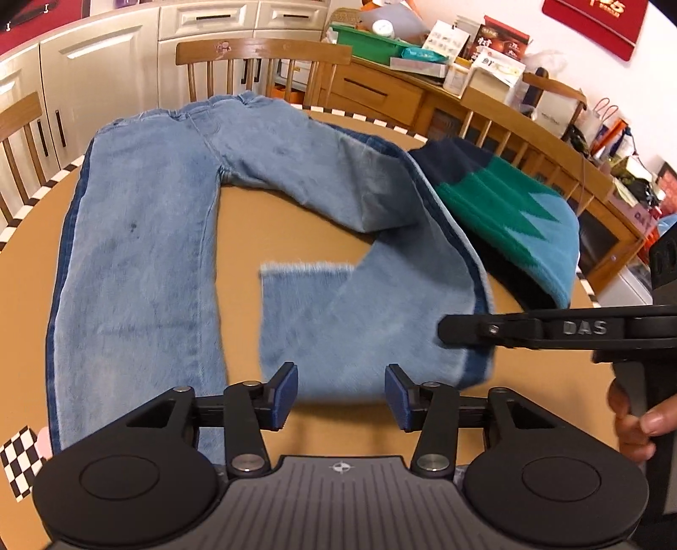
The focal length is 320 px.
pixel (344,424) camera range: 20.2 cm
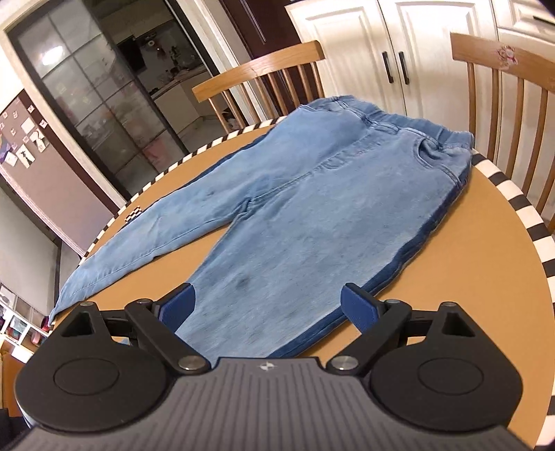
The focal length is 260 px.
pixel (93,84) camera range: 134.1 cm
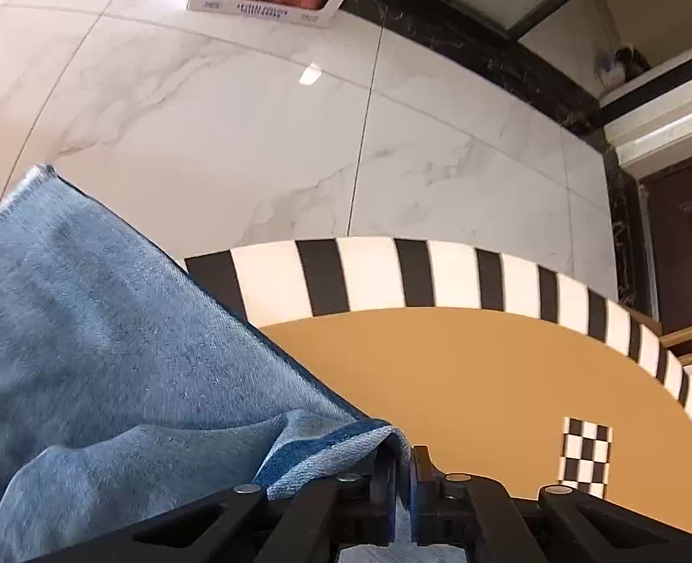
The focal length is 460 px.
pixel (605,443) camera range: 24.5 cm
